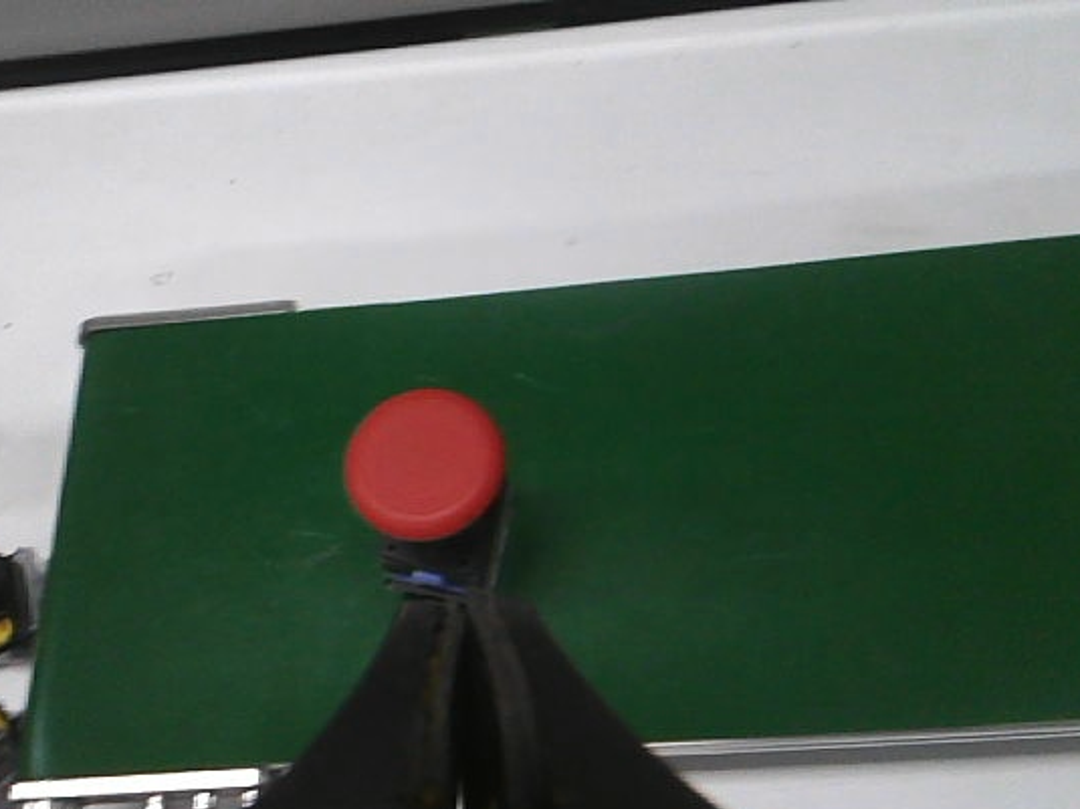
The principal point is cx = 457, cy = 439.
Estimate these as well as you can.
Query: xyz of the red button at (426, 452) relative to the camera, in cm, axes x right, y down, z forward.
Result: (-0.8, 0.3, 24.1)
